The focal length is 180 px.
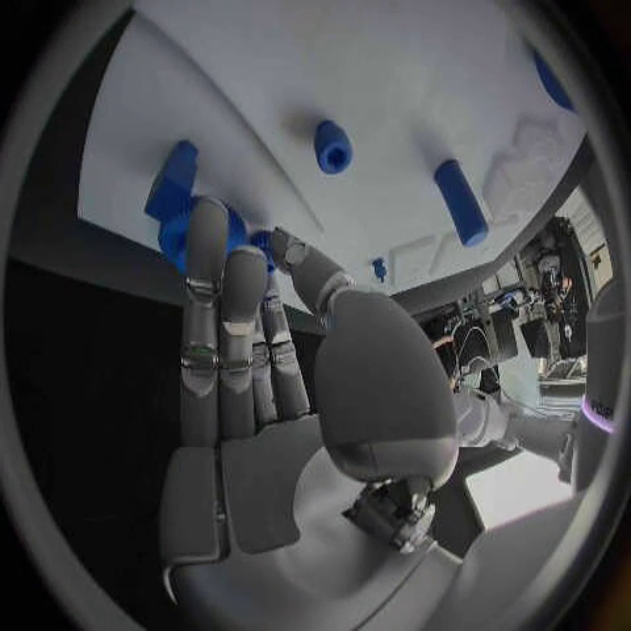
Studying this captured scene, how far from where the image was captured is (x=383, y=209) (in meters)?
0.111

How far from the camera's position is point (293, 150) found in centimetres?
6.4

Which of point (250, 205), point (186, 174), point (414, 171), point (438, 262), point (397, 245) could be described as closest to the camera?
point (186, 174)

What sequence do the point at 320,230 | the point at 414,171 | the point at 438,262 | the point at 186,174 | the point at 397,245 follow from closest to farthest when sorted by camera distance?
the point at 186,174
the point at 414,171
the point at 320,230
the point at 397,245
the point at 438,262

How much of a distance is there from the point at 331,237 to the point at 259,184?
70 mm

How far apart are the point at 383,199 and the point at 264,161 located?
7.5 cm

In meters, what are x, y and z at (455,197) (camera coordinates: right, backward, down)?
(0.075, -0.066, -0.049)

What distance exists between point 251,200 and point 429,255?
0.196 m

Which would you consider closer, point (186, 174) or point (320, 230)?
point (186, 174)

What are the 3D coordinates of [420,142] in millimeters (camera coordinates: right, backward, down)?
(52, -61, -67)

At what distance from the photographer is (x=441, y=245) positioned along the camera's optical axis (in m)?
0.165

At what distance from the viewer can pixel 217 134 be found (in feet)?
0.184

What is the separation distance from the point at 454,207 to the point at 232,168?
0.115 meters

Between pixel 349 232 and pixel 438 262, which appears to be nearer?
pixel 349 232

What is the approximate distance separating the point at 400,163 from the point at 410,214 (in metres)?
0.053

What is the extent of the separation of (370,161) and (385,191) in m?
0.027

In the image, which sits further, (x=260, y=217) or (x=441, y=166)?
(x=260, y=217)

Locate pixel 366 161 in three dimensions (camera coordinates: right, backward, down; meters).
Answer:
(0.027, -0.073, -0.061)

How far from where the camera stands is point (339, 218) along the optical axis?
11.5 centimetres

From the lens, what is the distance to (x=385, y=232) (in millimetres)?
140

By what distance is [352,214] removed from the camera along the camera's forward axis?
11.3 cm

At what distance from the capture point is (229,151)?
0.214ft

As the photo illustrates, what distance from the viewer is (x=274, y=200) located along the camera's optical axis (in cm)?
9.9
